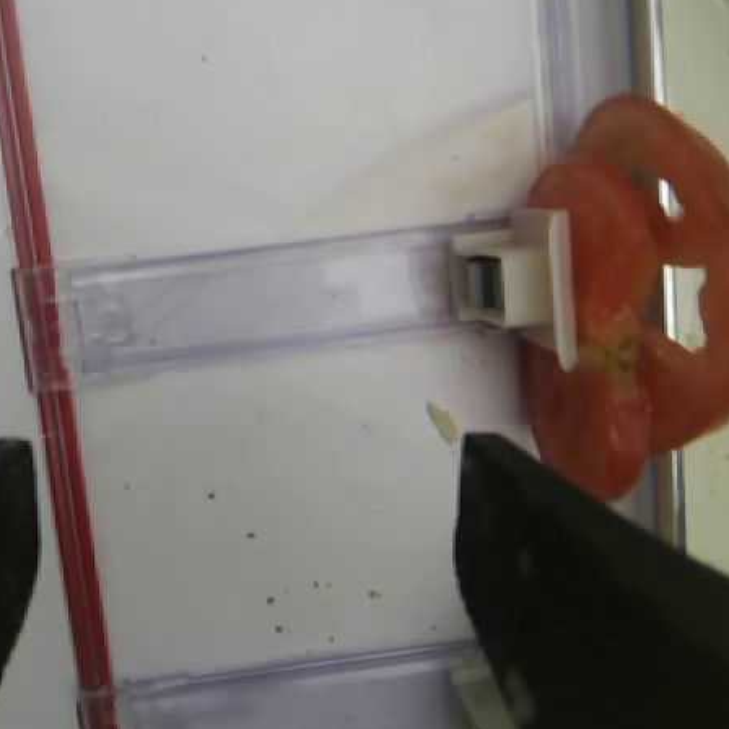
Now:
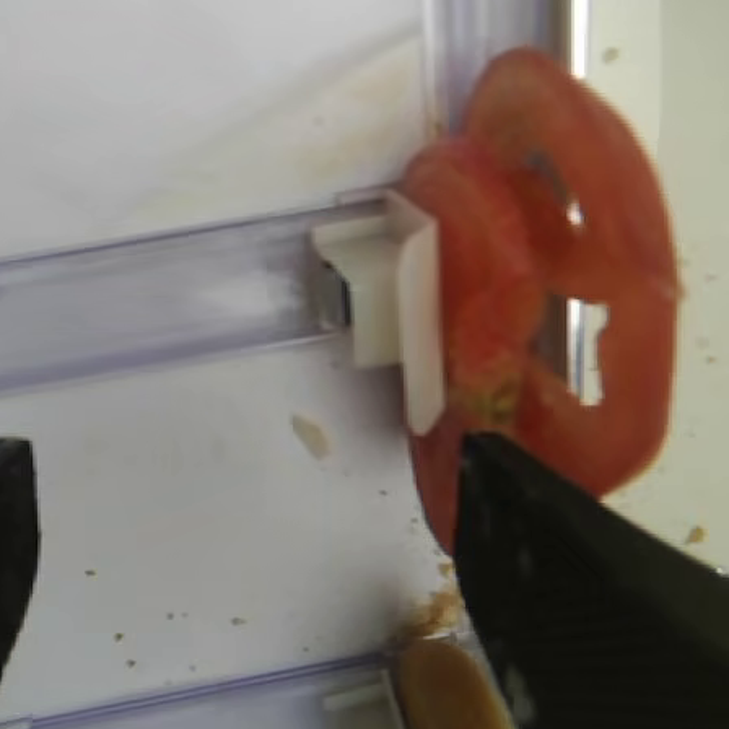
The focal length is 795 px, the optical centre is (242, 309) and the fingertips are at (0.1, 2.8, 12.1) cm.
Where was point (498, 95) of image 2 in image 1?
[603, 128]
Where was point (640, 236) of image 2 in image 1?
out of view
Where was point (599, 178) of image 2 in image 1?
[692, 171]
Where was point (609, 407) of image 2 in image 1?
[712, 349]
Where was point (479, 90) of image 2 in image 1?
[586, 129]
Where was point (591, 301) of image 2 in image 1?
[692, 266]
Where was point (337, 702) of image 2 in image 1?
[464, 676]
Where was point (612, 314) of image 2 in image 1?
[709, 274]
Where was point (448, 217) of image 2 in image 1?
[576, 207]
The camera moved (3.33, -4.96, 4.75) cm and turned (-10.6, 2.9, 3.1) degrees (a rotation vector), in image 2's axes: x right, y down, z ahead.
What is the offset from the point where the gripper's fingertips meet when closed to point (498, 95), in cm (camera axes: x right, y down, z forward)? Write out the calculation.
Match in image 1: (603, 128)
Lens distortion: small
Corrected for the turn = (603, 128) rotated by (10.6, -2.9, -3.1) degrees = (562, -49)
Shift in y = -49 - 95 = -144 px
Pixels from centre = -49 - 309 = -358 px
Depth = (focal length * move down - pixels from centre * move ahead) / shift = (795 * (-4.96) - (-358) * 4.75) / (-144) = (-3943.2 - (-1700.5)) / (-144) = -2242.7 / (-144) = 15.6 cm
Right of the camera = (x - centre x) * depth / focal length = (498 - 242) * 15.6 / 795 = 5.0 cm
Down from the camera = (y - centre y) * depth / focal length = (95 - 309) * 15.6 / 795 = -4.2 cm
From the fingertips = (right, down, depth) - fingertips = (5.0, -4.2, 15.6) - (0.1, 2.8, 12.1) = (4.9, -7.0, 3.5) cm
Between the fingers? no
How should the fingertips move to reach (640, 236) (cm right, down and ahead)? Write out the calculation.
Match in image 1: out of view, so can't triangulate
Depth ~ 13.2 cm
Right of the camera = (x - centre x) * depth / focal length = (640 - 242) * 13.2 / 795 = 6.6 cm
Down from the camera = (y - centre y) * depth / focal length = (236 - 309) * 13.2 / 795 = -1.2 cm
From the fingertips = (right, down, depth) - fingertips = (6.6, -1.2, 13.2) - (0.1, 2.8, 12.1) = (6.5, -4.0, 1.1) cm
Between the fingers? no
